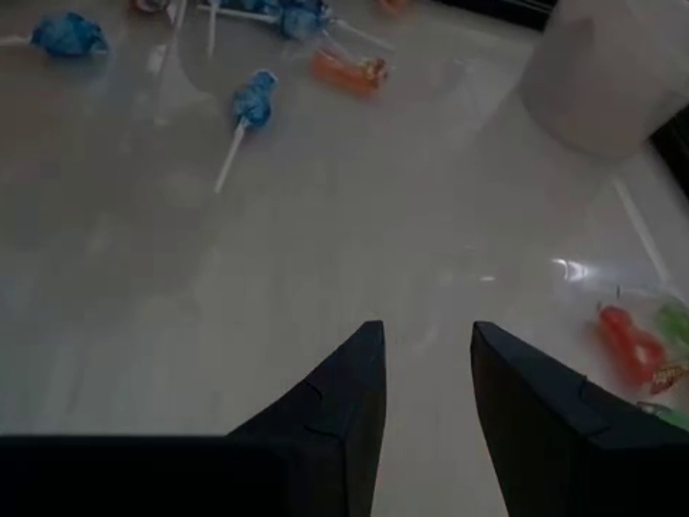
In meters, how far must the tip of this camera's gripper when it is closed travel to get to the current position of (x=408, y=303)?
0.119

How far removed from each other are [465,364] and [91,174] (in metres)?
0.194

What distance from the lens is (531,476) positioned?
6.9 cm

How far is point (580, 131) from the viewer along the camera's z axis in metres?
0.333

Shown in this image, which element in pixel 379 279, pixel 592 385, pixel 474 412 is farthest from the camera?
pixel 379 279

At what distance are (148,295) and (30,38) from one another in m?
0.172

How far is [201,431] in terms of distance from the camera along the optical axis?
0.568 feet

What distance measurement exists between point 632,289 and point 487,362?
0.237 meters

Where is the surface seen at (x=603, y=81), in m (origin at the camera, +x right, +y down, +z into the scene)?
(0.176, -0.121, 0.302)

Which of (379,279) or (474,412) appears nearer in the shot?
(474,412)

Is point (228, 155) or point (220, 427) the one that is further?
point (228, 155)

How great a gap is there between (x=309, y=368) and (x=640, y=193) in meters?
0.292

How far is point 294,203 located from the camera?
24.5 cm

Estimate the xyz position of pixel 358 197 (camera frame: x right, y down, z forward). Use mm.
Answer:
(8, -34, 259)

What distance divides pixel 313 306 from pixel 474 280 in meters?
0.090

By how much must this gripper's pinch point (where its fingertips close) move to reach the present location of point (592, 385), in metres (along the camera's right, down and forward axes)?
(0.018, 0.001, -0.038)

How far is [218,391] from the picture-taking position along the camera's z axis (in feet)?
0.599

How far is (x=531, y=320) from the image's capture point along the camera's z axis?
238 mm

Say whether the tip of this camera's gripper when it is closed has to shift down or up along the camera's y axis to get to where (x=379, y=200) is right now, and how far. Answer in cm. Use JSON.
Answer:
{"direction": "up", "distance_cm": 5.2}

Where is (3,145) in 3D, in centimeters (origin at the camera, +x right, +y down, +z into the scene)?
(-15.2, -5.1, 22.3)

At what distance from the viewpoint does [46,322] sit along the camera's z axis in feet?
0.600

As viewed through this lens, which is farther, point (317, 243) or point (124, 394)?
point (317, 243)

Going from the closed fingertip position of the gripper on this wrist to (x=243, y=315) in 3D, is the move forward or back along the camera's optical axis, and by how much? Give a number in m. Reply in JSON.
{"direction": "forward", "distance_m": 0.095}

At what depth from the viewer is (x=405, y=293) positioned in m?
0.229

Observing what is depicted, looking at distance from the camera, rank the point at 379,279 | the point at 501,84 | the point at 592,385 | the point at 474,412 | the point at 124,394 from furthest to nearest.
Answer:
the point at 501,84 → the point at 379,279 → the point at 474,412 → the point at 124,394 → the point at 592,385

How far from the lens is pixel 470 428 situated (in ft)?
0.645

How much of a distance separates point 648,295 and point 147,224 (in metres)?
0.282
